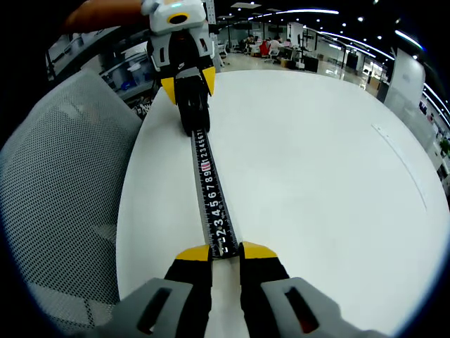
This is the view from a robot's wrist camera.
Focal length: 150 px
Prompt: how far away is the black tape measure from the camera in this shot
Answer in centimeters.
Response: roughly 11.3cm

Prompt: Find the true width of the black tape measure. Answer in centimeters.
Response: roughly 2.6cm

